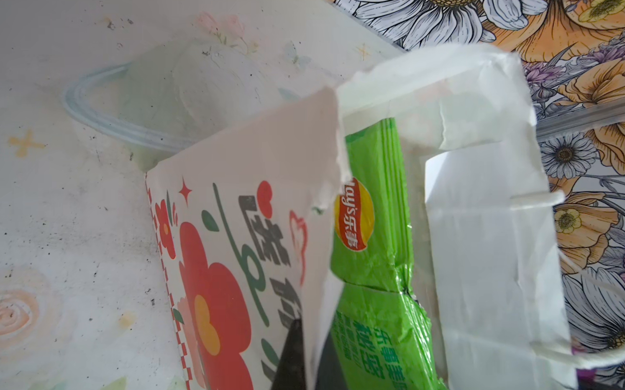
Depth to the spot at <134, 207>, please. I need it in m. 0.28 metres
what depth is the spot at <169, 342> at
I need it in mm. 283 millimetres
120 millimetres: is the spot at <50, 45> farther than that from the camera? Yes
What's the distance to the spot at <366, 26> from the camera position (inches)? 21 inches
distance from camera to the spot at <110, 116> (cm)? 28 centimetres
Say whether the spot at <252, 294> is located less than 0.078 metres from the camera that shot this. No
